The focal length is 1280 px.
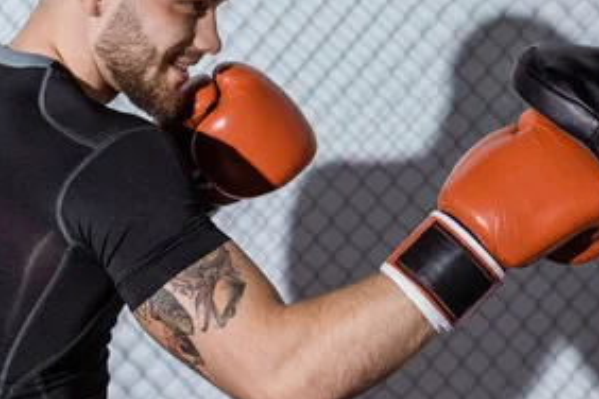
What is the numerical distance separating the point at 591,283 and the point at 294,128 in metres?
1.49

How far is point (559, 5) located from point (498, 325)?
79cm

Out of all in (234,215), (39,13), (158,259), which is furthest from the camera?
(234,215)

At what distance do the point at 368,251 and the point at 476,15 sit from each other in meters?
0.61

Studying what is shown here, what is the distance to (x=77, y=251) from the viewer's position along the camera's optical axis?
143 cm

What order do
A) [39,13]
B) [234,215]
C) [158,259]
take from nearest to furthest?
[158,259]
[39,13]
[234,215]

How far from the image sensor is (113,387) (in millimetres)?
2988

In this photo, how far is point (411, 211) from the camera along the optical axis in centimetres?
309

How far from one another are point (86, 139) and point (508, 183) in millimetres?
511

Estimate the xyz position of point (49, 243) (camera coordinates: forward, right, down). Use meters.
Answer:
(1.42, -0.28, 0.05)

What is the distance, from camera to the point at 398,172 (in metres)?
3.08

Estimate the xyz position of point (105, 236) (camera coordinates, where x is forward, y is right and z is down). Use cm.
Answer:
(138, -21, 4)

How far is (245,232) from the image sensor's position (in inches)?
118

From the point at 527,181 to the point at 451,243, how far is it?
0.15 metres

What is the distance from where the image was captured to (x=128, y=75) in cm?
162

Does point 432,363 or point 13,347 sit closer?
point 13,347

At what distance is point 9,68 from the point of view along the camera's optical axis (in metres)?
1.53

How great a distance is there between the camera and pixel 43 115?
145 cm

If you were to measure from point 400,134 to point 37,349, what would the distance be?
1704 millimetres

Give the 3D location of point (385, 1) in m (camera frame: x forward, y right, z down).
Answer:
(3.03, 0.20, -0.46)

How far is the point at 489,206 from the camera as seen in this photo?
60.2 inches

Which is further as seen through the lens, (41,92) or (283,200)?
(283,200)

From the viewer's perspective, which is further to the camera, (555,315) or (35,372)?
(555,315)
